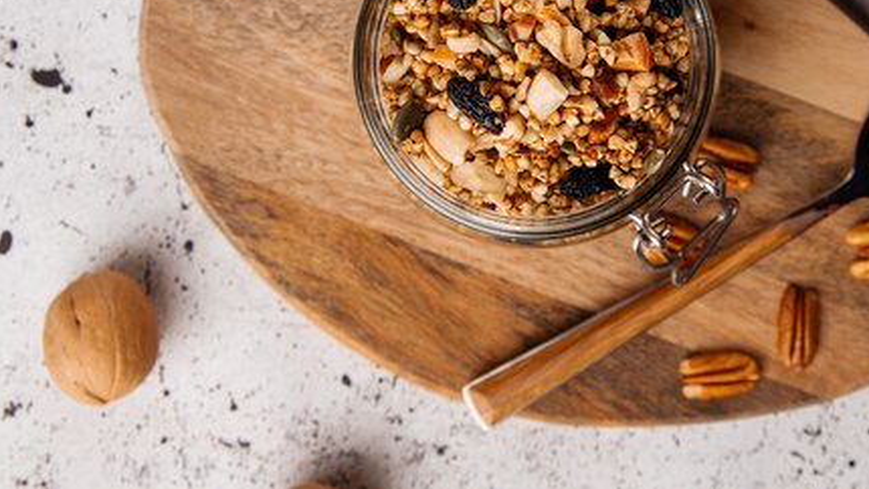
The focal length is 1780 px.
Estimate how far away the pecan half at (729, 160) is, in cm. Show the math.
Edge pixels: (708, 135), (751, 186)
Actual span ≈ 2.2 cm
Span in pixels = √((751 − 708)² + (186 − 135)²) = 67 px
Depth = focal length × actual span / span in pixels = 1780 × 2.2 / 67 = 58.4 cm
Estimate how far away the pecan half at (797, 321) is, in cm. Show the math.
Edge pixels: (799, 283), (795, 369)
Actual span ≈ 2.9 cm
Span in pixels = √((799 − 795)² + (369 − 283)²) = 86 px
Depth = focal length × actual span / span in pixels = 1780 × 2.9 / 86 = 60.0 cm
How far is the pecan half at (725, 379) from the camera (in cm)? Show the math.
Edge pixels: (680, 379), (761, 369)
Actual span ≈ 2.8 cm
Span in pixels = √((761 − 680)² + (379 − 369)²) = 82 px
Depth = focal length × actual span / span in pixels = 1780 × 2.8 / 82 = 60.8 cm
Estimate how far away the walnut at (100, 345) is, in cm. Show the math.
Edge pixels: (100, 268), (100, 405)
Actual span ≈ 4.7 cm
Span in pixels = 405 − 268 = 137 px
Depth = focal length × actual span / span in pixels = 1780 × 4.7 / 137 = 61.1 cm
